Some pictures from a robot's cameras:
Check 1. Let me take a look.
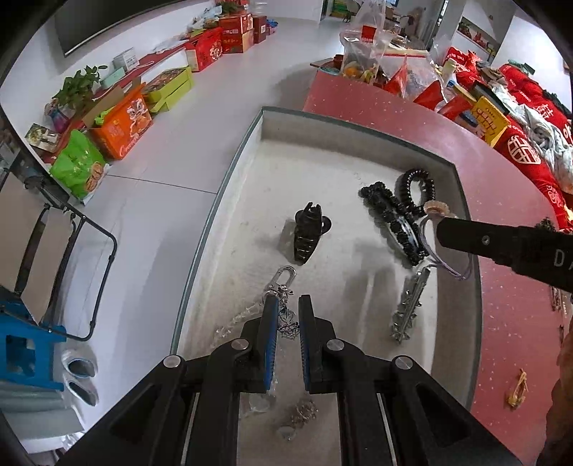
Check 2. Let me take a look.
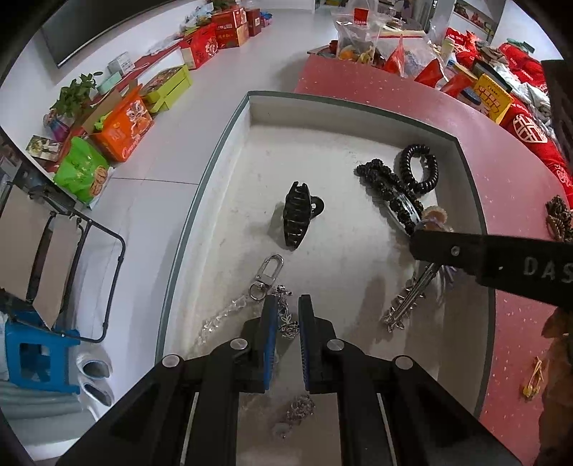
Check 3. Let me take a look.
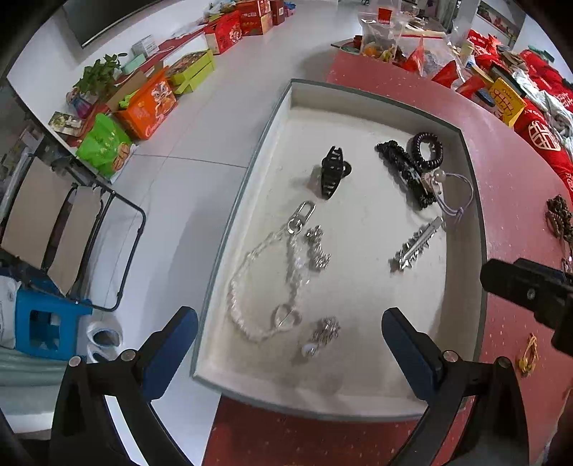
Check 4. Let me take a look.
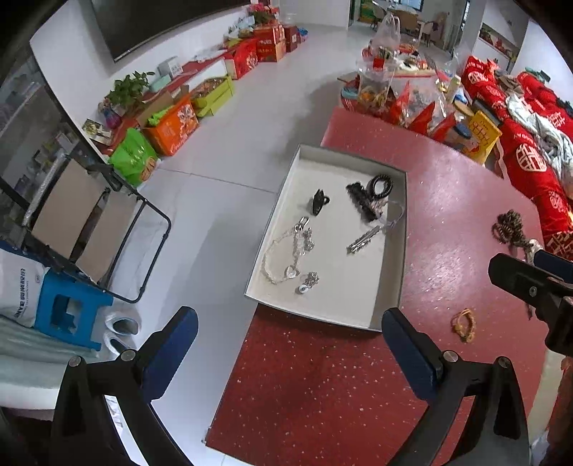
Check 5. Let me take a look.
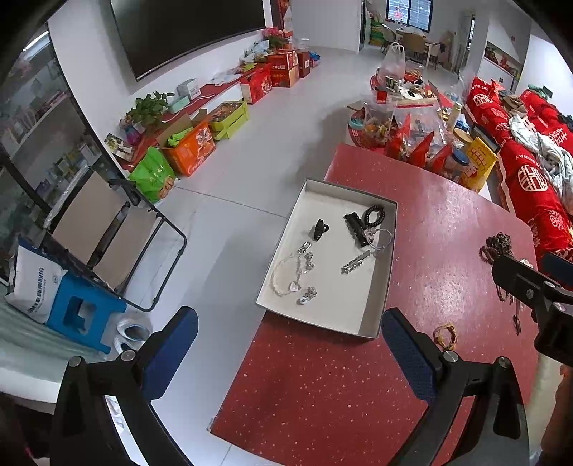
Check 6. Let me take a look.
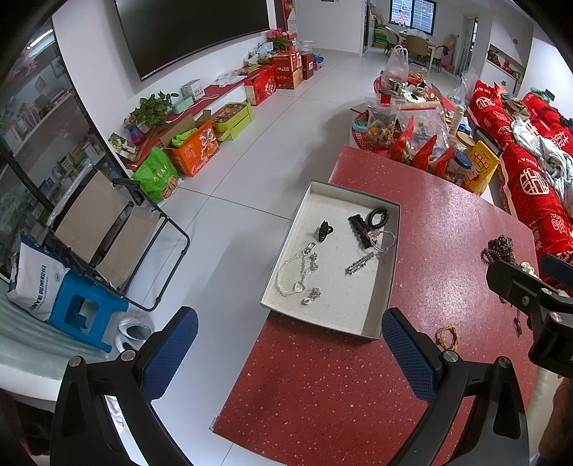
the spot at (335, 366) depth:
32.4 centimetres
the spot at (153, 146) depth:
112.7 centimetres
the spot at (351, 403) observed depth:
28.9 centimetres
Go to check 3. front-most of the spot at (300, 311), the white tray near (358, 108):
the spot at (300, 311)
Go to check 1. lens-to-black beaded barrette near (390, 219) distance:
16.8 centimetres
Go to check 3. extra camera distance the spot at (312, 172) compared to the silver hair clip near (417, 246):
2.5 centimetres
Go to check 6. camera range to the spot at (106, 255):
82.3 centimetres
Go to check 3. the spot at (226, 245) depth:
14.4 centimetres
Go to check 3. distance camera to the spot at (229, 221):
14.4 centimetres
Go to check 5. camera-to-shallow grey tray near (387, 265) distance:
38.1 centimetres
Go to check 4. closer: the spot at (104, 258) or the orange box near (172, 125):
the spot at (104, 258)
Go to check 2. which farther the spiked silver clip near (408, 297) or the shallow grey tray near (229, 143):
the shallow grey tray
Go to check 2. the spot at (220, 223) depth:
15.2 centimetres
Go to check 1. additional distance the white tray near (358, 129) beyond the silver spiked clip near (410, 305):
3.5 centimetres
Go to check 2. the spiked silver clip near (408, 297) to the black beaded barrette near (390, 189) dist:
8.2 centimetres
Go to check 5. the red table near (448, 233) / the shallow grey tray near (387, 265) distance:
21.2 centimetres
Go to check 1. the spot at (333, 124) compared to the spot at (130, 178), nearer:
the spot at (333, 124)
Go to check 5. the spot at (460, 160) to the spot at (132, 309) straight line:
170.3 centimetres
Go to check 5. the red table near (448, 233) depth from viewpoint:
42.7 centimetres
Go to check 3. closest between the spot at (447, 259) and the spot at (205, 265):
the spot at (447, 259)
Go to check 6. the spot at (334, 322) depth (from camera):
35.9 centimetres
